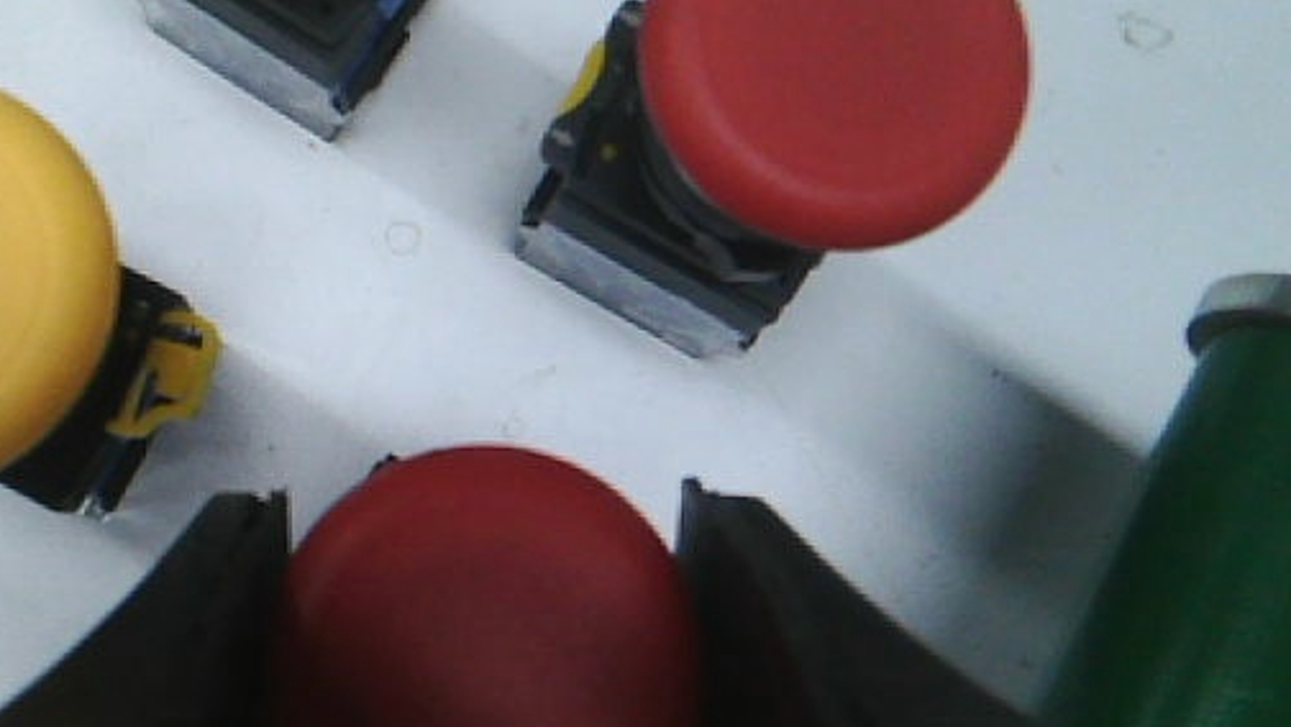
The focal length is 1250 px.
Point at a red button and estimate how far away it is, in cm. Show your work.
Position in the image: (836, 29)
Edge pixels: (641, 58), (1025, 58)
Span in pixels = 1025 - 641 = 384 px
Actual span ≈ 3.8 cm
Depth = focal length · actual span / span in pixels = 1250 · 3.8 / 384 = 12.4 cm
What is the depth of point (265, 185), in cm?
19.1
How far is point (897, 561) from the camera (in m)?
0.19
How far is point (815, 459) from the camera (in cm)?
19.2
